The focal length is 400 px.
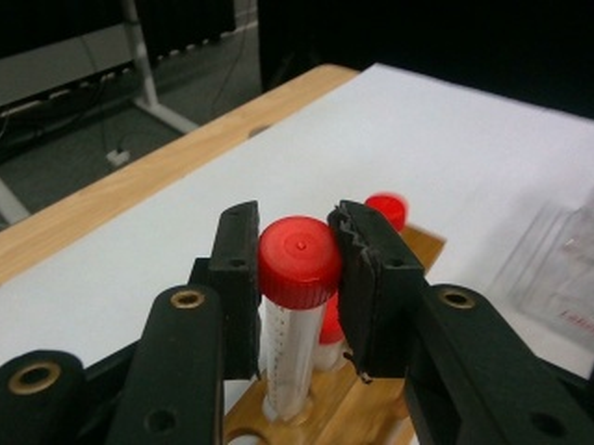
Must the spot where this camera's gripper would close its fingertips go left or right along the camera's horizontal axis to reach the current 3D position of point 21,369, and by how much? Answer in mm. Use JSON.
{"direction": "left", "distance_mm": 38}

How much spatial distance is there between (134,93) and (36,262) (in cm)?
183.4

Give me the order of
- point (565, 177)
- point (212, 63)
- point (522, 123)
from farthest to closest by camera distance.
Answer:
1. point (212, 63)
2. point (522, 123)
3. point (565, 177)

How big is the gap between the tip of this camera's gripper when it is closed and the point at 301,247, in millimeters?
25

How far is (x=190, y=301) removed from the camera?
0.230 ft

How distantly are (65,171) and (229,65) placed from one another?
1.130 meters

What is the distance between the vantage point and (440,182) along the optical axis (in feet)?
1.424

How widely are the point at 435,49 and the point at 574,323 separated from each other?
3.218 ft

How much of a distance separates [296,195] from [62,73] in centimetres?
151.1

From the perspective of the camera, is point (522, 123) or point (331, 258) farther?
point (522, 123)

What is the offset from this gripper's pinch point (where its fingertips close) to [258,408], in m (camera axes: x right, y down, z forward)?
(-0.015, 0.072, 0.056)

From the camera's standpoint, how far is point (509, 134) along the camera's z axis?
507 mm

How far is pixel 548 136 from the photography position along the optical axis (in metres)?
0.505

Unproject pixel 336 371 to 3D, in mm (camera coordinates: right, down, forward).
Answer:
(18, 68, 184)

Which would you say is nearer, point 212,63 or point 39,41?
point 39,41

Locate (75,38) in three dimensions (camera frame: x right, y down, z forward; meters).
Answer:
(-0.845, -0.706, 1.458)

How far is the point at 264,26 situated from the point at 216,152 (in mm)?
1136

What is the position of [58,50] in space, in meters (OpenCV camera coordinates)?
(-0.897, -0.648, 1.434)

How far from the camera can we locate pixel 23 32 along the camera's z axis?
1.533 meters

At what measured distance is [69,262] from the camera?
337 millimetres

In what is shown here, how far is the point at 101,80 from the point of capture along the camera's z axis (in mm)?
2021

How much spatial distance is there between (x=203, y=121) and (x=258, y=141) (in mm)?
1360

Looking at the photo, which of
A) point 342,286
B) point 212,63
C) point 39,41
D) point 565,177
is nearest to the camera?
point 342,286

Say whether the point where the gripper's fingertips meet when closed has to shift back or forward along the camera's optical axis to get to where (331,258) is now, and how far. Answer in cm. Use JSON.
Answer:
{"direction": "back", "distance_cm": 2.5}

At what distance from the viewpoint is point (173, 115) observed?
1.727m

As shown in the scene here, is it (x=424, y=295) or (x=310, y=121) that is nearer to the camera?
(x=424, y=295)

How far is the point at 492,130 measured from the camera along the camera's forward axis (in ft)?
1.688
